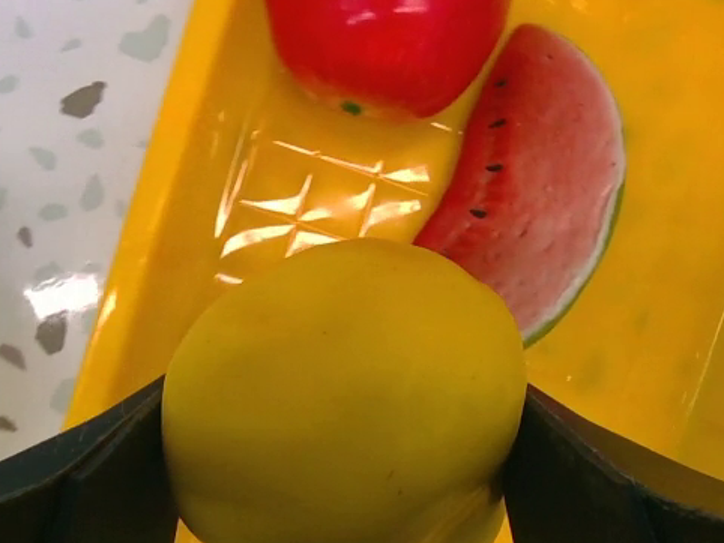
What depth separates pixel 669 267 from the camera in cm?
25.3

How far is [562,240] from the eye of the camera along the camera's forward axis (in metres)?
0.208

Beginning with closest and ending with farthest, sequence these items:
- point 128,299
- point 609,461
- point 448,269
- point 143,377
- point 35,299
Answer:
point 609,461 → point 448,269 → point 128,299 → point 143,377 → point 35,299

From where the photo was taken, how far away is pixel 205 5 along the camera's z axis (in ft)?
0.587

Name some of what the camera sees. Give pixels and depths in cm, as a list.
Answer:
- yellow pear (346, 413): 9.8 cm
- tray (699, 323): 25.3 cm
- red apple (383, 15): 17.6 cm

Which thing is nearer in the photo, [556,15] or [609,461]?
[609,461]

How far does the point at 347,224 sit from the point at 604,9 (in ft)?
0.453

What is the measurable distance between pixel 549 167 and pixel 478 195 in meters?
0.027

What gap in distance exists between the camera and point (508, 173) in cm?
22.3

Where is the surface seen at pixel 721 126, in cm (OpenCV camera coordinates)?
(15.2, -6.1, 25.5)

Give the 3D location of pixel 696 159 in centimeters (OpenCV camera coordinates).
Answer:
(14.1, -4.7, 25.4)

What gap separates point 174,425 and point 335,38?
127mm

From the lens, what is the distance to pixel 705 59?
255 mm

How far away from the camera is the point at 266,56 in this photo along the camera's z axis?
0.222m

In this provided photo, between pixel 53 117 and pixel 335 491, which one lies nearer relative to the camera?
pixel 335 491

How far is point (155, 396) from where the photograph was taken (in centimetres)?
12.0

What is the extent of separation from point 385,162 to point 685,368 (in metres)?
0.156

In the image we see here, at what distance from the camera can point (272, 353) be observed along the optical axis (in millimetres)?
102
